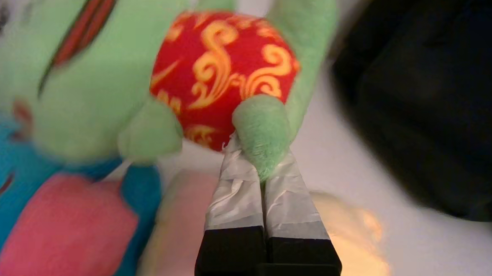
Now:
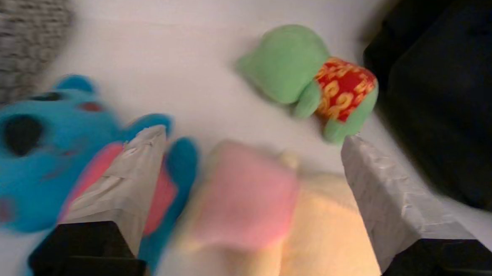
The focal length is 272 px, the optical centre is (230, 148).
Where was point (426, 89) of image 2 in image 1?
[395, 100]
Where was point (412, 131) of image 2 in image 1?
[386, 142]
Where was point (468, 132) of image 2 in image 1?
[440, 139]
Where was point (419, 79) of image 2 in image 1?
[387, 91]
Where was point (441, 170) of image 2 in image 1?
[419, 180]
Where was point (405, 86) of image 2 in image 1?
[374, 98]
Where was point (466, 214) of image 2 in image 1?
[450, 224]
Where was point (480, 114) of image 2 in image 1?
[449, 121]
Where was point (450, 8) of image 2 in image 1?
[406, 23]
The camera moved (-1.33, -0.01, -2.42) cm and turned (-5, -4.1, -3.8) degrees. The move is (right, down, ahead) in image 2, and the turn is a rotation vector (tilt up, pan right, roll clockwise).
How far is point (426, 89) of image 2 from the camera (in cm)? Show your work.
Same point in image 1: (395, 100)
Lens distortion: small
Without the rotation = (395, 100) rotated by (5, 4.1, 3.8) degrees = (430, 85)
Disparity in x = 430 − 426 = 4 px, too small to triangulate
Depth ≈ 38.7 cm
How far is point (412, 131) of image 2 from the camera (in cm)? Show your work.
Same point in image 1: (386, 142)
Lens distortion: small
Without the rotation = (386, 142) rotated by (5, 4.1, 3.8) degrees = (415, 129)
Disparity in x = 415 − 412 = 3 px, too small to triangulate
Depth ≈ 39.5 cm
